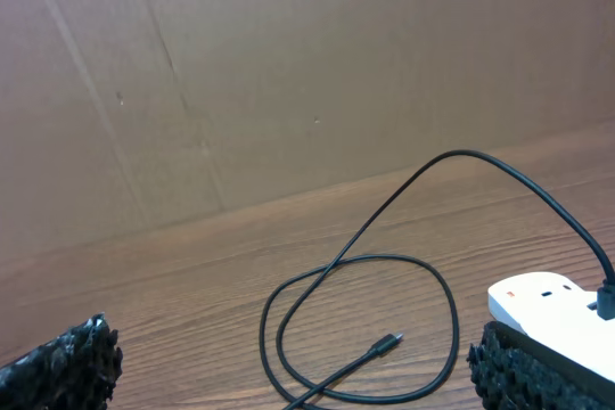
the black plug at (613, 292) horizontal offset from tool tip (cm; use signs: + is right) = +17.5
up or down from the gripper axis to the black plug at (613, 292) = down
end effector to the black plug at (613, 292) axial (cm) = 9.7
